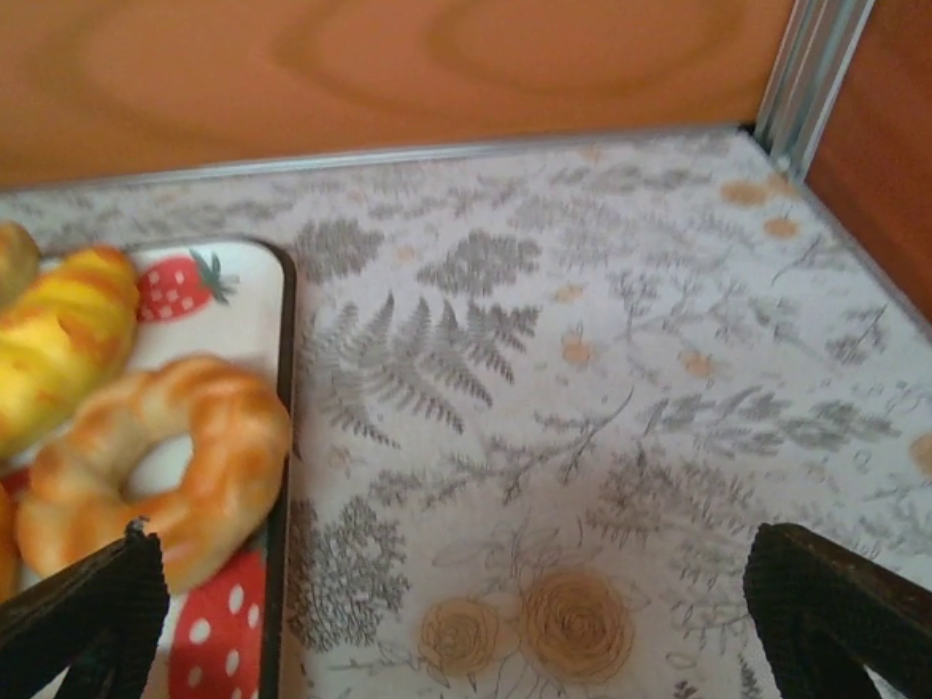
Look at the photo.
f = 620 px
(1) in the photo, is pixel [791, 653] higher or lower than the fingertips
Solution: In the photo, pixel [791, 653] appears lower than the fingertips.
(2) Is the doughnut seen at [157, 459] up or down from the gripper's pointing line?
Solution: The gripper should go down.
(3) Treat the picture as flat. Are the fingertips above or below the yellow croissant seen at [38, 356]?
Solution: In the picture, the fingertips are below the yellow croissant seen at [38, 356].
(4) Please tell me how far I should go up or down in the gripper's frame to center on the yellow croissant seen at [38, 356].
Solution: Go 0.050 meters down.
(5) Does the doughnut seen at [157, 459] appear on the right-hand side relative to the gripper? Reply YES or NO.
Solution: NO
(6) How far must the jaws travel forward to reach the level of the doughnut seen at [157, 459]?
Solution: Close to 0.143 meters.
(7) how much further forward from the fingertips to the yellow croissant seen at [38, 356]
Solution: Still 0.166 meters.
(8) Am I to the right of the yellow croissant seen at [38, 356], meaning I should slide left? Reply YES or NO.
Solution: YES
